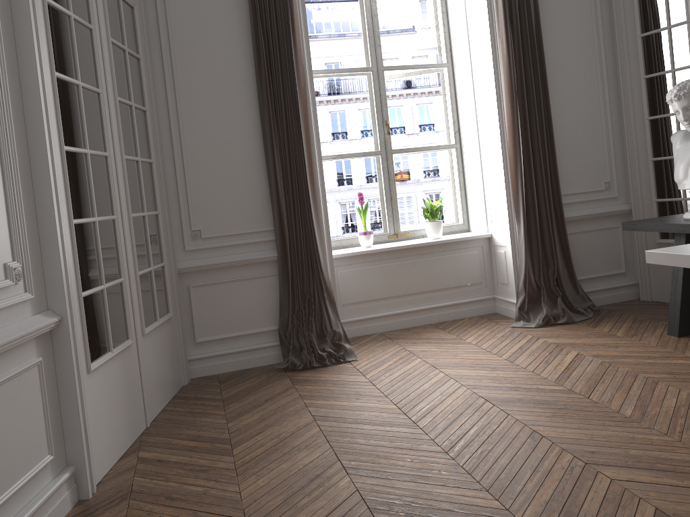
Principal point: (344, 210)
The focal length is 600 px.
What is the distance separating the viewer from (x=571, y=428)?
269cm

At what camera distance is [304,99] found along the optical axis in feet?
13.9

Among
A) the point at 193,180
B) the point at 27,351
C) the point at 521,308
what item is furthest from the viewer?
the point at 521,308

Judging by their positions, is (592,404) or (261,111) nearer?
(592,404)

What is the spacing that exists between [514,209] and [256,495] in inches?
124

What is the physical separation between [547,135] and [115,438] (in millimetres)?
3742

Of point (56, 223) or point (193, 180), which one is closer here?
point (56, 223)

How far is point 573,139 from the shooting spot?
4.96 meters

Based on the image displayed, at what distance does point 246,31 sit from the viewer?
4.27m

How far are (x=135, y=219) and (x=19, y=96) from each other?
115cm

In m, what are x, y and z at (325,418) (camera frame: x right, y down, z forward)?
(-0.10, 1.10, 3.14)

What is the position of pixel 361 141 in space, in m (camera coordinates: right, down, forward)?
(0.23, -0.94, 8.16)

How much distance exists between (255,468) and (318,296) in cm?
170

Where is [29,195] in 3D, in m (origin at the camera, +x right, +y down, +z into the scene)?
(-1.29, -0.06, 2.44)

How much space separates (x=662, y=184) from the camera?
15.7 ft

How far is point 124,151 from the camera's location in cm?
334

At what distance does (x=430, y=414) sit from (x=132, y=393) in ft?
5.11

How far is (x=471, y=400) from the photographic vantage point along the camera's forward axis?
3.16 m

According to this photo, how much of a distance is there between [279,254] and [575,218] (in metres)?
2.48

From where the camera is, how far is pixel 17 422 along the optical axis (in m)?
2.18

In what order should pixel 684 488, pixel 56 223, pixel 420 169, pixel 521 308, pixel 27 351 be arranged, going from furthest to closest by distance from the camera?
pixel 420 169 → pixel 521 308 → pixel 56 223 → pixel 27 351 → pixel 684 488

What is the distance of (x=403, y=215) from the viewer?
8.26 m
